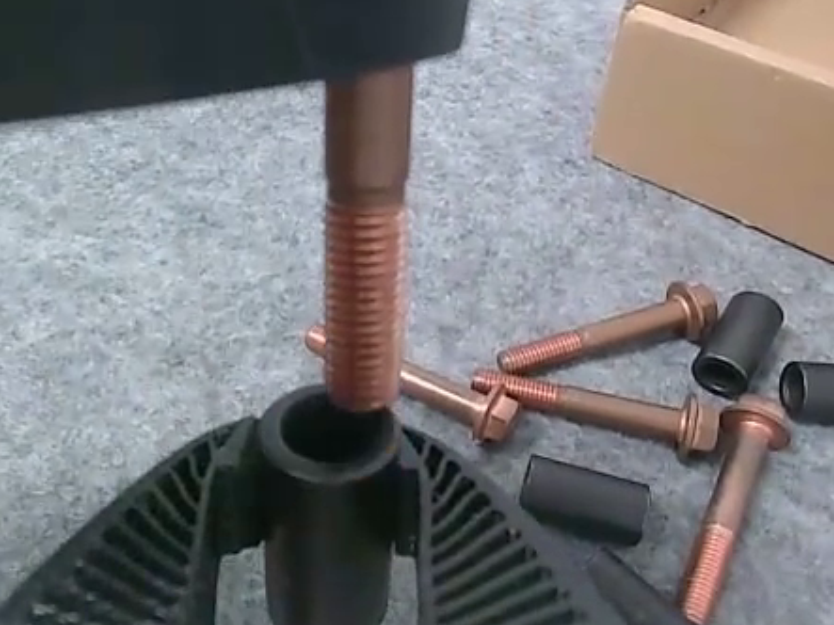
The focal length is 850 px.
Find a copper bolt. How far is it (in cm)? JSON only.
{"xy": [688, 313], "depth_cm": 28.2}
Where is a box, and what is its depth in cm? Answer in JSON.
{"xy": [780, 89], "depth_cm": 27.4}
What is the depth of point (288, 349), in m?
0.287
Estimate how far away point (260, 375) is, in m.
0.280
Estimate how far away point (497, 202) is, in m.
0.332
